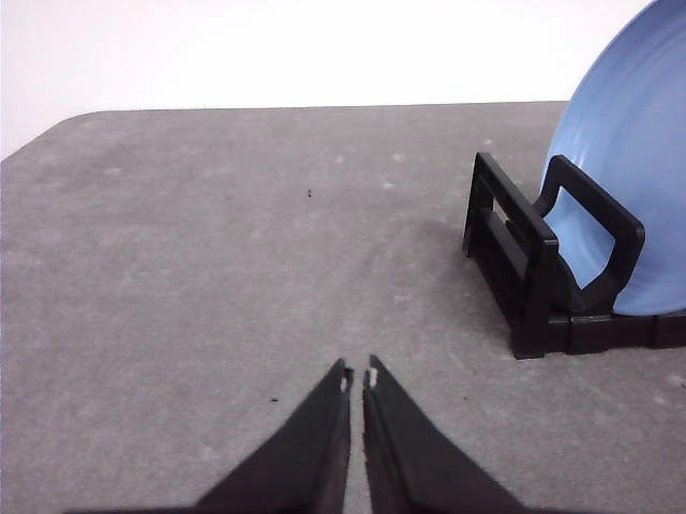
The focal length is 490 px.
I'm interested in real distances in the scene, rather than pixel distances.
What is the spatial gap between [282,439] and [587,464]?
0.193 meters

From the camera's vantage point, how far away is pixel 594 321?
10.73 inches

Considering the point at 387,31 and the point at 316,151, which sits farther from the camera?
the point at 387,31

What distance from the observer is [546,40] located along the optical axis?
0.656 meters

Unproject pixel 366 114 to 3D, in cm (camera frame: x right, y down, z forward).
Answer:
(1.3, -19.8, 67.8)

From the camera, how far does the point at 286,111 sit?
690 mm

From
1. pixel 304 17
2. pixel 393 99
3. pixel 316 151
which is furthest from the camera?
pixel 393 99

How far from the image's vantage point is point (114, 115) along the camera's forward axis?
69.0 cm

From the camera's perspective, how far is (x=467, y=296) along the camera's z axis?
0.330m

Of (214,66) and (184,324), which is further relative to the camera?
(214,66)

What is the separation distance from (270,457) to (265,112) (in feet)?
2.168

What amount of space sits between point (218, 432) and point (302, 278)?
0.132 metres

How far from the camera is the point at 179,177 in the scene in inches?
19.71

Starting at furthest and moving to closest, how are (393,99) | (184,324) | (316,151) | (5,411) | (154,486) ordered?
(393,99) → (316,151) → (184,324) → (5,411) → (154,486)

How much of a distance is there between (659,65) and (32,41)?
2.385 ft

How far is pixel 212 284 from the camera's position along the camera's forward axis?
0.342 meters

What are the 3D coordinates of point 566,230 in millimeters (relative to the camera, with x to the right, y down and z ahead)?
(148, -18, 345)

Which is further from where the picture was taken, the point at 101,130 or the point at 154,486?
the point at 101,130

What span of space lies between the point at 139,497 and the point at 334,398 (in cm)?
16.1

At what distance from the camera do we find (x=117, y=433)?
0.241 meters

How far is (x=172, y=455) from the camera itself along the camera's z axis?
0.230 metres

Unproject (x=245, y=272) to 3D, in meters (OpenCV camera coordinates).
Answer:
(-0.081, 0.012, 0.355)

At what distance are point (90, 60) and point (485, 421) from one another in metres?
0.690
